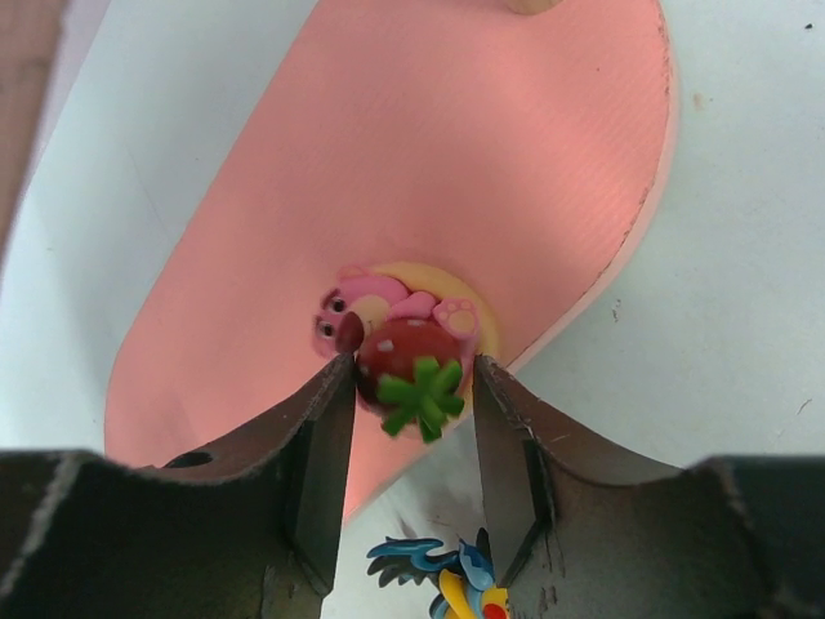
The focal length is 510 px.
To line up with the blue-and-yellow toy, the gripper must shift right.
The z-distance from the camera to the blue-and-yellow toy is 0.182 m.
